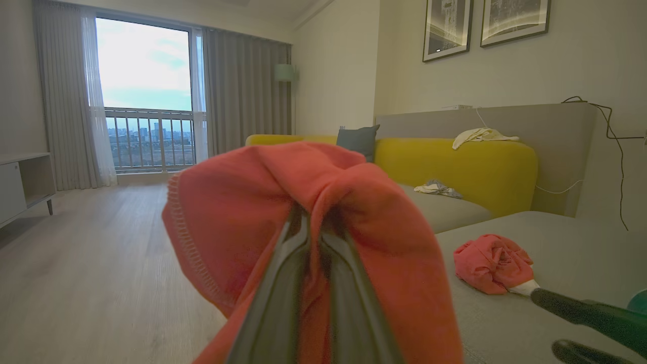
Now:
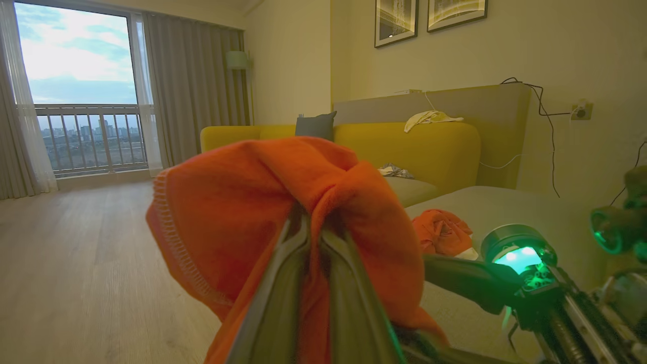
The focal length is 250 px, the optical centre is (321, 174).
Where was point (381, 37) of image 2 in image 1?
[430, 51]
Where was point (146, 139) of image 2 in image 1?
[197, 143]
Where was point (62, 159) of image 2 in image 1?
[123, 157]
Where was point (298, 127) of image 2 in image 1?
[339, 139]
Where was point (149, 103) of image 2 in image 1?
[202, 110]
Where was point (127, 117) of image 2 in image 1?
[182, 122]
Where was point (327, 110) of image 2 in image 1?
[370, 123]
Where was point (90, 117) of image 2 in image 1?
[150, 121]
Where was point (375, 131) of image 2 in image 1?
[420, 147]
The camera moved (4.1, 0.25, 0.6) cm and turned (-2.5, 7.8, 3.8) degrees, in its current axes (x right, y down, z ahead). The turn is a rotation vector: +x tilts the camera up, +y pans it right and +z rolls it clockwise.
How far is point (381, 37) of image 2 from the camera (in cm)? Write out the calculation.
Same point in image 1: (430, 51)
Lens distortion: small
Corrected for the turn = (430, 51) rotated by (2.5, -7.8, -3.8) degrees = (385, 37)
Disparity in x = 385 - 381 = 4 px, too small to triangulate
Estimated depth ≈ 228.5 cm
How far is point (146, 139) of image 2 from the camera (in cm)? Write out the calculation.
Same point in image 1: (197, 143)
Lens distortion: small
Corrected for the turn = (197, 143) rotated by (2.5, -7.8, -3.8) degrees = (148, 139)
Disparity in x = 148 - 146 = 2 px, too small to triangulate
Estimated depth ≈ 316.1 cm
